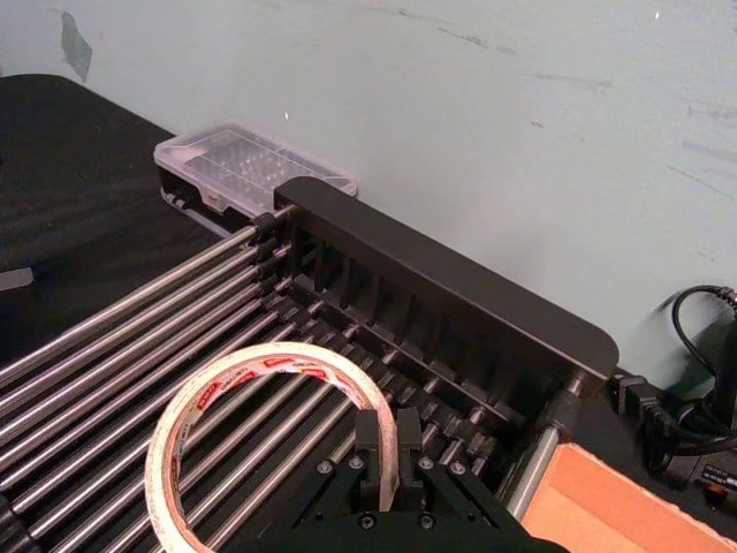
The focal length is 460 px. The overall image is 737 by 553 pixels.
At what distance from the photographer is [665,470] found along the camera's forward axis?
0.835 ft

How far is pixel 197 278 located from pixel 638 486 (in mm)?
255

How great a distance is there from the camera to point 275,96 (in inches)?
15.48

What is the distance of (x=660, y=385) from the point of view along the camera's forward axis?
31.3 centimetres

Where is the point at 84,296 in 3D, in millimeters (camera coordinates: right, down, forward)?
(-204, 9, 320)

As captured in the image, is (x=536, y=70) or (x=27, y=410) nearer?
(x=27, y=410)

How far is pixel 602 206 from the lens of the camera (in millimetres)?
274

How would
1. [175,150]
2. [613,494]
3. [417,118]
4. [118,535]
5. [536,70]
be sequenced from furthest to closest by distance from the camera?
[175,150] > [417,118] > [536,70] > [613,494] > [118,535]

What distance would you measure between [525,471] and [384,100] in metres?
0.262

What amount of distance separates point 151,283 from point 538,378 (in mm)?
205

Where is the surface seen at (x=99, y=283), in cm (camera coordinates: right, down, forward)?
(-20.0, 0.0, 33.1)

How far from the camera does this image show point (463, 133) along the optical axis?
0.305 m

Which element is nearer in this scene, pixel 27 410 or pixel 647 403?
pixel 27 410

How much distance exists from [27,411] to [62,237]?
20.4 centimetres

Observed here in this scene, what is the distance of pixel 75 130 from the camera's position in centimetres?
49.2

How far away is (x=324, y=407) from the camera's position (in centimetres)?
27.0

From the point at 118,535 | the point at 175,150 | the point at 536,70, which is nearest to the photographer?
the point at 118,535

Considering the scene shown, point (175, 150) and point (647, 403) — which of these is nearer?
point (647, 403)

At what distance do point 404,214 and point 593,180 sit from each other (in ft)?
0.490

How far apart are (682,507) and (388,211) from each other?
28.0cm

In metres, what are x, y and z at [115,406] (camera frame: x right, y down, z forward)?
(-0.141, 0.068, 0.248)

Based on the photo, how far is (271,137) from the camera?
16.50 inches

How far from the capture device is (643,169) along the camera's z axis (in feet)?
0.822
